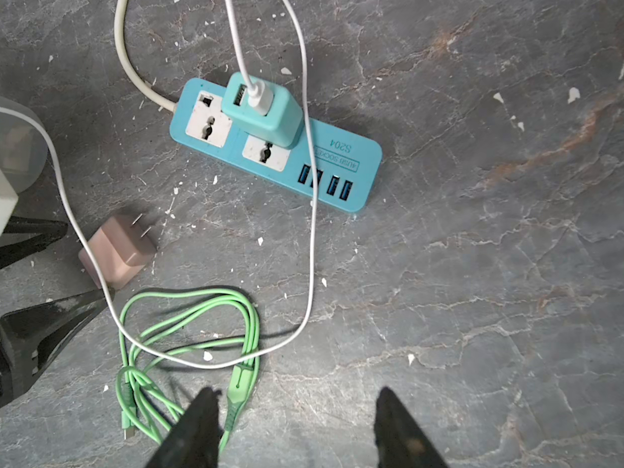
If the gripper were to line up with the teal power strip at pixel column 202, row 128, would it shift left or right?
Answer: Left.
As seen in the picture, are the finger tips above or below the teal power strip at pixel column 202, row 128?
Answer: Below.
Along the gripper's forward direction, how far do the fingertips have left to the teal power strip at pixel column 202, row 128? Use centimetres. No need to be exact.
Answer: About 19 centimetres.
